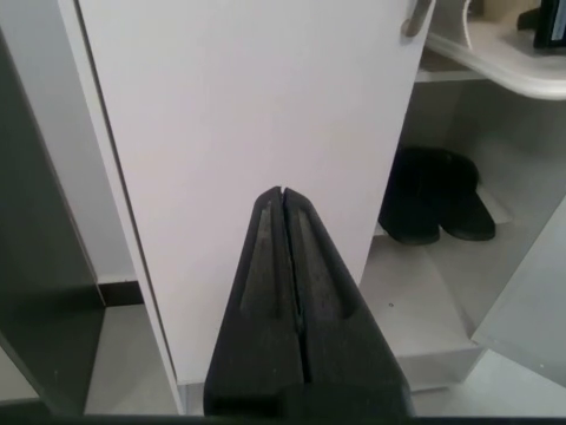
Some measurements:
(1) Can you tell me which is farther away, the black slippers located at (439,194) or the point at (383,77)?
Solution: the black slippers located at (439,194)
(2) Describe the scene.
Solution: A dark gripper points toward a white cabinet door with a metal handle near its top. To the right are open white shelves, with a pair of black shoes or slippers on a low one. A dark panel stands at the left edge, beside a pale wall and a light floor.
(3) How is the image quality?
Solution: The image is a little soft and grainy, with plain indoor light and a darker shelf interior.
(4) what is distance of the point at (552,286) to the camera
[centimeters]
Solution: about 49 cm
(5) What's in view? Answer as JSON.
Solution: ["black gripper", "white cabinet door", "metal handle", "open white shelves", "pair of black shoes or slippers", "dark panel", "light floor", "black object on upper shelf"]
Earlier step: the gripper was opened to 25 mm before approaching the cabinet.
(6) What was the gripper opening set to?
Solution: 25 mm
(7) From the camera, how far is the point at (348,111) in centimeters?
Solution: about 31 cm
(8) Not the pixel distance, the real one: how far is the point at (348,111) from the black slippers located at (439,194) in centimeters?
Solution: about 27 cm
